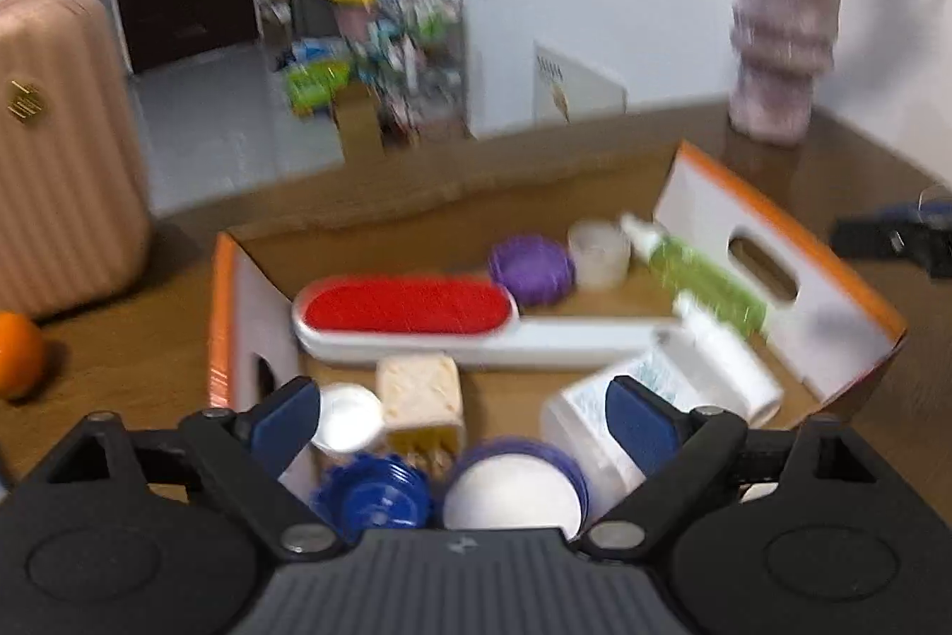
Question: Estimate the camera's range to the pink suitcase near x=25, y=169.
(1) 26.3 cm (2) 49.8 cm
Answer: (1) 26.3 cm

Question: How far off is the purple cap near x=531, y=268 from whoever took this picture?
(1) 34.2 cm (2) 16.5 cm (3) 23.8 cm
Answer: (1) 34.2 cm

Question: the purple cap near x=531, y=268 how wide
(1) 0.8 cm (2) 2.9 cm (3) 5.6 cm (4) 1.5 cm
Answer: (3) 5.6 cm

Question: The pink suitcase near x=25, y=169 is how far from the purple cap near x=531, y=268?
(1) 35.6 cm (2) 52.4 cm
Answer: (1) 35.6 cm

